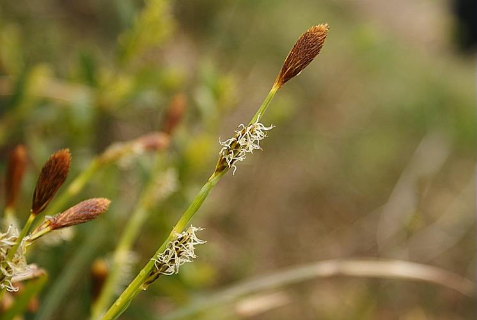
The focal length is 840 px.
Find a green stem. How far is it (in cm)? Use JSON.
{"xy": [177, 228], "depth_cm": 15.9}
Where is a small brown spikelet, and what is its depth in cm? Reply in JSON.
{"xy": [50, 180], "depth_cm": 15.8}
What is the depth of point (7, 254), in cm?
16.2
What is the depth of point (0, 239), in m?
0.162
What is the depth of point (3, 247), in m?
0.163
